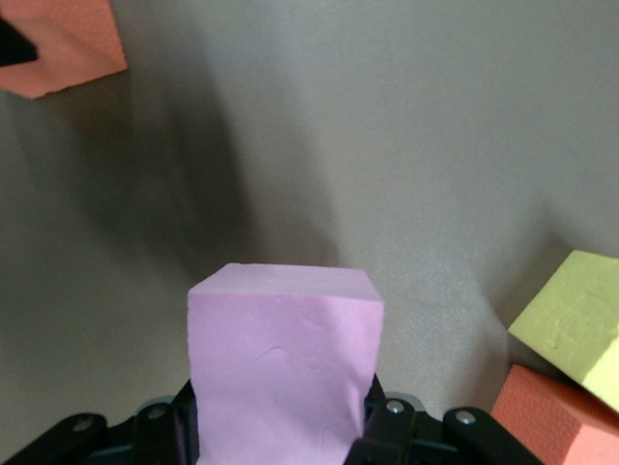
**What is the distance between the camera and the pink block at (281, 358)? Tell me briefly.**
4 in or so.

**What is the distance between the camera and the point at (483, 59)? Tell me briefly.**
8 in or so.

**What is the distance between the camera and the point at (410, 42)? Tell me briefly.**
8 in or so.

**What is the distance between the camera and the point at (485, 116)? Tell me briefly.**
8 in or so.

**What is the distance between the camera and the point at (251, 405)? Tell me briefly.**
4 in or so.

**What is the distance between the camera and the point at (347, 129)? Tell me briefly.**
8 in or so.

